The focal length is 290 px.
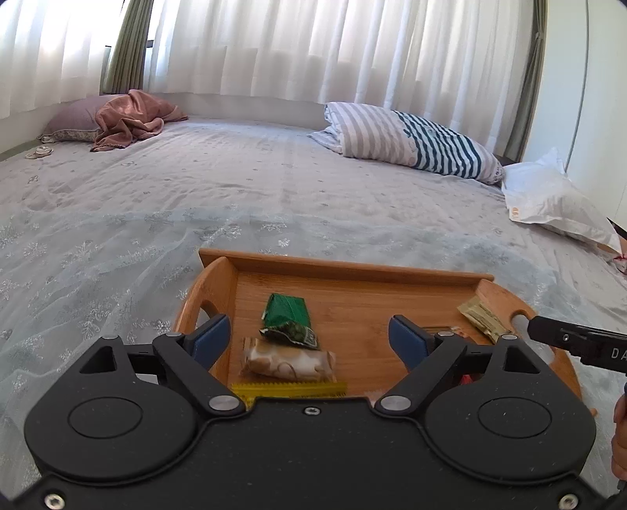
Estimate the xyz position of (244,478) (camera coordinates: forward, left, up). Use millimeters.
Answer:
(38, 12, -40)

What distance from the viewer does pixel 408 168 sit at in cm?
108.2

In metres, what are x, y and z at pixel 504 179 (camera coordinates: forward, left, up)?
(1.215, -0.965, 0.342)

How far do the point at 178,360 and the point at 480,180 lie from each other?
1.449m

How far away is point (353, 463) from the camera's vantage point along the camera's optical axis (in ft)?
0.139

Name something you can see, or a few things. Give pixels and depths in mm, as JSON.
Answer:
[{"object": "small green foil snack packet", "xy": [288, 320], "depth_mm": 215}]

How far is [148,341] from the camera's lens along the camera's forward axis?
19.5 cm

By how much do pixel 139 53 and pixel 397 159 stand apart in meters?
1.350

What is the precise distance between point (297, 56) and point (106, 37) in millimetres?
980

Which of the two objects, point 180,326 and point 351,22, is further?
point 351,22

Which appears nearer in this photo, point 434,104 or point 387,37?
point 387,37

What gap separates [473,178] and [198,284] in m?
1.330

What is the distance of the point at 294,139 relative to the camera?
111.9 cm

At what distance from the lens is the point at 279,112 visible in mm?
1401

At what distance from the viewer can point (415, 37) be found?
120.5 cm

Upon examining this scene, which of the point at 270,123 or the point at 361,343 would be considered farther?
the point at 270,123

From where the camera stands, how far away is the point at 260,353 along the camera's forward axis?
191mm

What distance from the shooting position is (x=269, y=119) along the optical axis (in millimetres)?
1413
